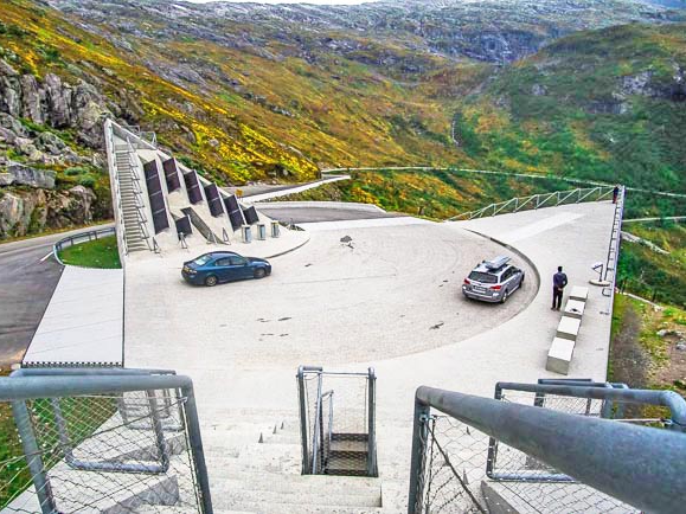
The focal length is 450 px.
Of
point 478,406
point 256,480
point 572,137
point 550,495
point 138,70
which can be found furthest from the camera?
point 572,137

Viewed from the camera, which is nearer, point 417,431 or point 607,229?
point 417,431

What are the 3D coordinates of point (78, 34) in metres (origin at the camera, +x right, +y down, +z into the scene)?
(-38.20, -32.13, 64.53)

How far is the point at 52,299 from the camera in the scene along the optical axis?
51.8 feet

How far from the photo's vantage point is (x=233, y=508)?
5.14m

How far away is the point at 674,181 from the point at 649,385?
214 ft

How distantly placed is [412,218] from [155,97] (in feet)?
119

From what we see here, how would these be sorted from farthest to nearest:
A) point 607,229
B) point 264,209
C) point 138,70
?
point 138,70, point 264,209, point 607,229

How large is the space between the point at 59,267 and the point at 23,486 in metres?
16.1

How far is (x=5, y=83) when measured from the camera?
33223 millimetres

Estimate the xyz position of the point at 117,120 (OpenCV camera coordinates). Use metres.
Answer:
(-20.96, -12.74, 41.61)

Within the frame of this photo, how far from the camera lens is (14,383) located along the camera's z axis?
81.9 inches

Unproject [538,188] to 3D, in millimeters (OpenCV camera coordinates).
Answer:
(27754, -9691, 64550)

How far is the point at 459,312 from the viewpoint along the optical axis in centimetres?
1645

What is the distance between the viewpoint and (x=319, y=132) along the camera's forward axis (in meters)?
76.9

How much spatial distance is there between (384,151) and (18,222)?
200 feet

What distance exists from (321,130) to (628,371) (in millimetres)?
72988

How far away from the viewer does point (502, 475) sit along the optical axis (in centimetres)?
466

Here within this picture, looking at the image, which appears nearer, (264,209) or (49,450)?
(49,450)

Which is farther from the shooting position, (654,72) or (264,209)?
(654,72)

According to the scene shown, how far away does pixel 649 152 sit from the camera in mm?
67541

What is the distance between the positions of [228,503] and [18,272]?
18.0m

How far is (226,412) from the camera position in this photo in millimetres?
9654
